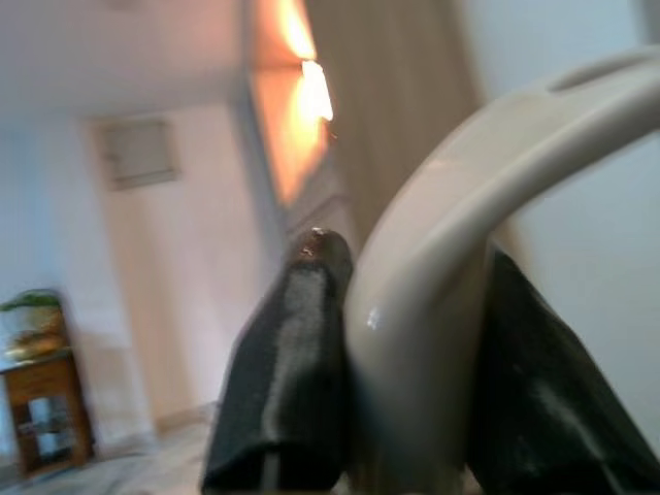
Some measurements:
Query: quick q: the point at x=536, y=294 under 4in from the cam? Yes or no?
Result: Yes
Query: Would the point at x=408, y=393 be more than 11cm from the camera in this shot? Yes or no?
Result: No
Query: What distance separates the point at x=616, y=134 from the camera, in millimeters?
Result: Approx. 60mm
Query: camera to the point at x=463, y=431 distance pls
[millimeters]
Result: Approx. 63mm
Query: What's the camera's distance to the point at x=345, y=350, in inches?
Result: Approx. 2.4in
